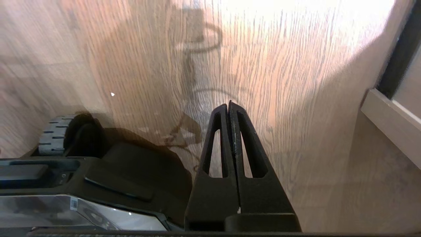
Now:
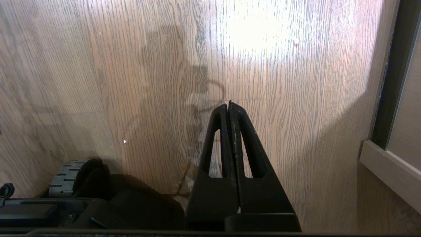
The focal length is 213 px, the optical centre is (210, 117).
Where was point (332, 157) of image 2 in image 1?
[333, 106]
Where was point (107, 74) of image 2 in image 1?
[79, 15]
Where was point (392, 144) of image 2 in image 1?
[400, 94]
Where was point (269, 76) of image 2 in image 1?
[273, 16]
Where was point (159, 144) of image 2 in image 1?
[150, 96]
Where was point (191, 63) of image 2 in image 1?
[180, 0]
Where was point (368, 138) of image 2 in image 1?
[374, 86]
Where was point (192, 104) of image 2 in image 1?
[184, 51]
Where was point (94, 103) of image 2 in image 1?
[71, 52]
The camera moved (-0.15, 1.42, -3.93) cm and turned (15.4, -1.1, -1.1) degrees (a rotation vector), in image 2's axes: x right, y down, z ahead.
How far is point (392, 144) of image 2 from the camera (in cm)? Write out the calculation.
Same point in image 1: (400, 94)
Lens distortion: too large to triangulate
Estimated depth ≈ 43.5 cm
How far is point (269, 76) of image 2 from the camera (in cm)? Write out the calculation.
Same point in image 1: (273, 16)
Lens distortion: small
With the camera's turn undone = (273, 16) rotated by (-15.4, 1.1, 1.1) degrees = (273, 80)
Shift in x = 273 - 269 = 4 px, too small to triangulate
Estimated depth ≈ 46.2 cm
